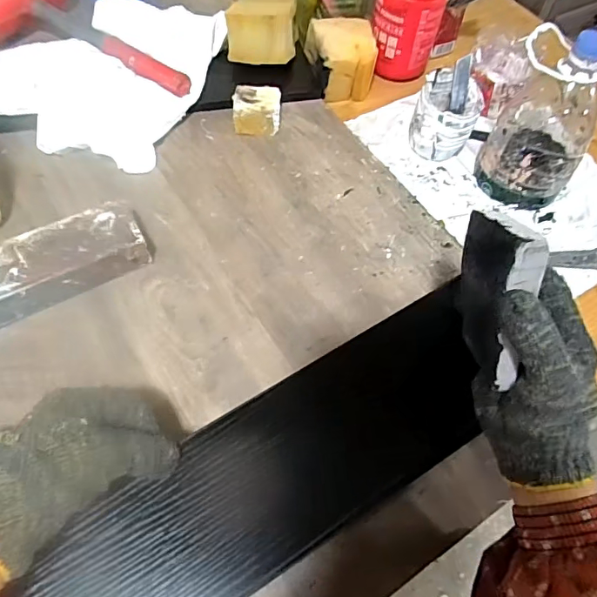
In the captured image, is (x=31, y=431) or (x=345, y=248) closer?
(x=31, y=431)

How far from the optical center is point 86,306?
17.24 inches

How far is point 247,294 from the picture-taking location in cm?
46.3

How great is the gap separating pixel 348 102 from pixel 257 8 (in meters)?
0.156

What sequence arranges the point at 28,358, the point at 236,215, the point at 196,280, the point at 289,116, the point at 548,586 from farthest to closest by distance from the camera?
the point at 289,116 > the point at 236,215 > the point at 196,280 > the point at 28,358 > the point at 548,586

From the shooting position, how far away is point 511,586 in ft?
0.923

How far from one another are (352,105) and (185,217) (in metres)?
0.284

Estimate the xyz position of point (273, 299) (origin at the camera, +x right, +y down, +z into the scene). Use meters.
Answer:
(-0.023, 0.001, 0.462)

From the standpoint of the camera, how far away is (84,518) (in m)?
0.296

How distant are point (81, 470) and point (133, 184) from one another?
33.9 cm

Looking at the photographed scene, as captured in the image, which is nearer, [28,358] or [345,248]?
[28,358]

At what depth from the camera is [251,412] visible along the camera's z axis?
0.343 meters

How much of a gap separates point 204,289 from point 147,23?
0.362 m

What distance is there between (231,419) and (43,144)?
0.378 meters

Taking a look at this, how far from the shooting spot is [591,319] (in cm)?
50.6

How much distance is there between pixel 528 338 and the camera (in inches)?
10.93

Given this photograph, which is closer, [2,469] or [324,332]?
[2,469]

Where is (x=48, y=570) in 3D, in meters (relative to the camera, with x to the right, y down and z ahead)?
(-0.143, 0.155, 0.281)

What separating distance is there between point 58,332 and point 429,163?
44.8 cm

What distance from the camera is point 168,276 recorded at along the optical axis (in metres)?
0.464

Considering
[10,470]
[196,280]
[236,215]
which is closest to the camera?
[10,470]

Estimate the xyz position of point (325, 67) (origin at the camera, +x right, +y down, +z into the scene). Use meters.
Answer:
(0.033, -0.284, 0.603)

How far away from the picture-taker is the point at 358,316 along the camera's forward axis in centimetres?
45.4
